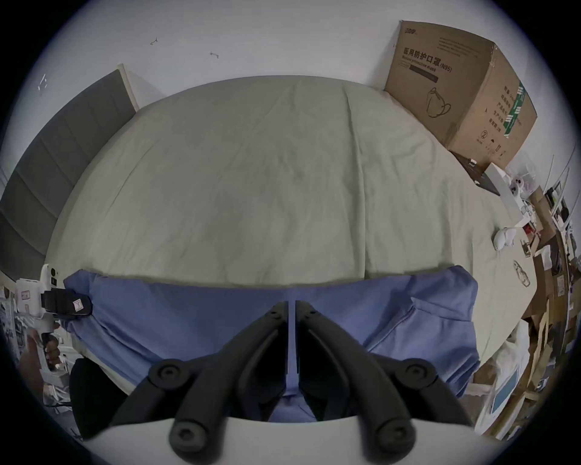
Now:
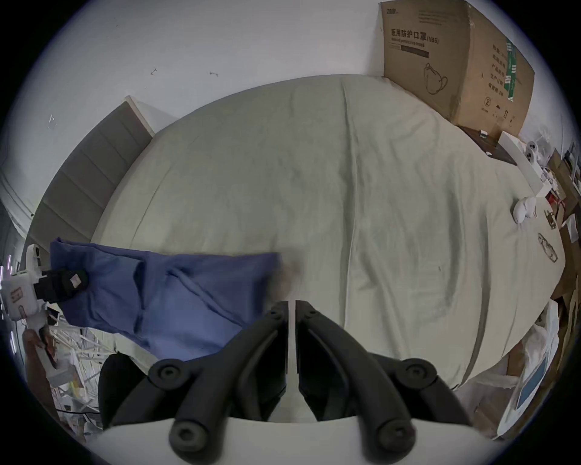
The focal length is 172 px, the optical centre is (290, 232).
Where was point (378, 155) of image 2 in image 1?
[381, 169]
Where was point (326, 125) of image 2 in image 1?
[329, 129]
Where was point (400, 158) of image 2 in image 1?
[400, 175]
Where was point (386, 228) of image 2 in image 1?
[388, 245]
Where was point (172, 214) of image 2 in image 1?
[149, 201]
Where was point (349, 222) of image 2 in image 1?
[354, 236]
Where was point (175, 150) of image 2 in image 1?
[159, 128]
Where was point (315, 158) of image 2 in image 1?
[318, 162]
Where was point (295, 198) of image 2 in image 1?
[296, 202]
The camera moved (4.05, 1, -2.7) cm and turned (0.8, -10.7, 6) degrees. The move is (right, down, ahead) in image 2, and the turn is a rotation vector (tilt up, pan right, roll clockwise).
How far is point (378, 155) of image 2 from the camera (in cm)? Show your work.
In image 1: (381, 169)
Lens distortion: too large to triangulate
Estimated depth ≈ 26.8 cm
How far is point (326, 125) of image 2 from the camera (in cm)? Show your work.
In image 1: (329, 129)
Lens distortion: too large to triangulate
Estimated depth ≈ 34.3 cm
